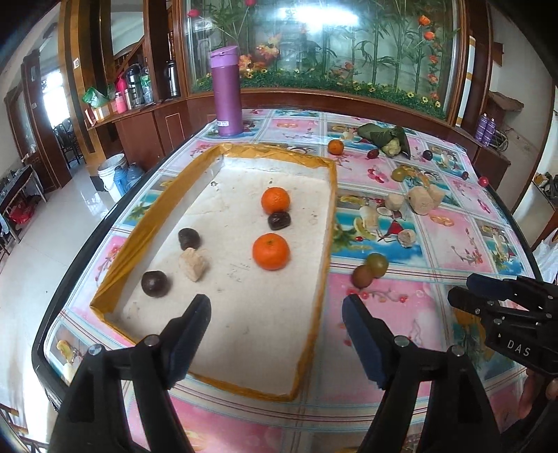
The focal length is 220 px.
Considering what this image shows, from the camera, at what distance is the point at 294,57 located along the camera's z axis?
0.928 meters

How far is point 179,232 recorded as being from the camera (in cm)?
21.6

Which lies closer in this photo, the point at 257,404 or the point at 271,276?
the point at 257,404

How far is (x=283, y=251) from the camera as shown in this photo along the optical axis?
194mm

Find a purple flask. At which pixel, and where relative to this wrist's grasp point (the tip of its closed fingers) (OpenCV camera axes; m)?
(227,91), offset (-0.104, -0.358, 0.246)

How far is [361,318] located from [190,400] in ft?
0.462

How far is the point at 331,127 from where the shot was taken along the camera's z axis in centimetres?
47.2

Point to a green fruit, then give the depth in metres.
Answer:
(377, 265), 0.190 metres

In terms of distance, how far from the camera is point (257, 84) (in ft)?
3.435

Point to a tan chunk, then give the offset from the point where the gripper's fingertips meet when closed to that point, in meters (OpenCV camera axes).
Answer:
(194, 263), offset (-0.074, -0.014, 0.054)

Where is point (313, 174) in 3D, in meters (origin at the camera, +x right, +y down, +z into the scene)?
(0.056, -0.097, 0.305)

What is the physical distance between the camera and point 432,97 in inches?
33.81

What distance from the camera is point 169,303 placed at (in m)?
0.181

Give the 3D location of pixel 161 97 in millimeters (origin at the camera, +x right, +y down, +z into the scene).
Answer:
(-811, -1017, 1113)

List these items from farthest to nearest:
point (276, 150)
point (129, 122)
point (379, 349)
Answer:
point (129, 122) → point (276, 150) → point (379, 349)

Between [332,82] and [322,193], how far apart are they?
115.4cm

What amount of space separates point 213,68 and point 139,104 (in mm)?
1376

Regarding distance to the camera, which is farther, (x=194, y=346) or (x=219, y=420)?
(x=219, y=420)

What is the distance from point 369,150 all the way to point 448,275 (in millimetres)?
317

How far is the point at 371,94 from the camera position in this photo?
974 millimetres

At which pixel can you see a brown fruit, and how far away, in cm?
[361,276], 18.4 cm
